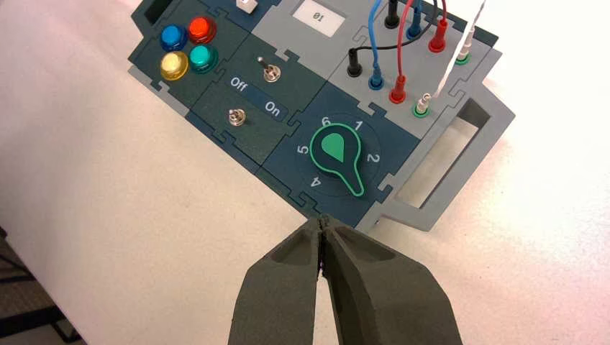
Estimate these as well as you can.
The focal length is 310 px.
range the point at <150, 28> to the green knob at <339, 149>	26.8 cm
nearest pick (the green knob at <339, 149>, the red button at <201, 30>)	The green knob
the point at <477, 288> camera distance	30.0 cm
Distance (the red button at <201, 30>, the point at <106, 209>)	27.9 cm
point-to-point distance the point at <40, 114>–the point at <35, 124>	1.8 cm
measured depth of the point at <150, 28>	34.6 cm
measured distance the point at <47, 175> to the point at <477, 288>	58.9 cm
the point at <414, 187> distance from lens	33.1 cm
